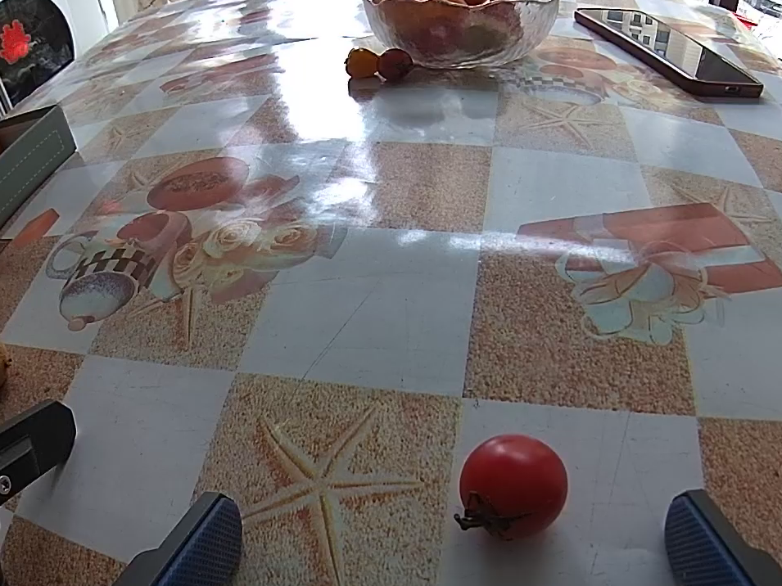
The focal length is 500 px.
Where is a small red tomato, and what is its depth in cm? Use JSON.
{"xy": [511, 482], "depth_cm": 9.8}
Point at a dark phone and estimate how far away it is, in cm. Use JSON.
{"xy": [684, 60], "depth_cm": 27.2}
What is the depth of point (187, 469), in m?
0.119
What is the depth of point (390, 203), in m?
0.182
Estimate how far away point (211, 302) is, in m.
0.154
